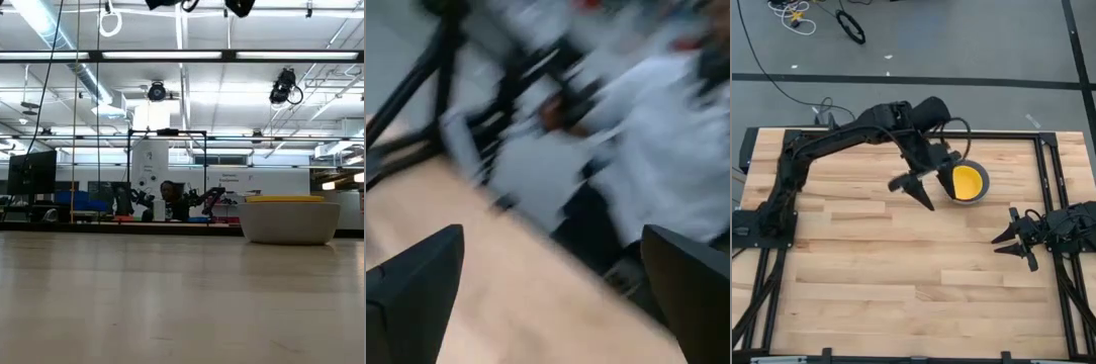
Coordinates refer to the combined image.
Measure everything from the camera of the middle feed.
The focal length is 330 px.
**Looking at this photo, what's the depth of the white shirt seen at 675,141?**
96.8 cm.

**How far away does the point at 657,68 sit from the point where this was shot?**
102.1 cm.

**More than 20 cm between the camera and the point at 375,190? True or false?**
True.

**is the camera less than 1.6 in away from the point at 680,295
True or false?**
False.

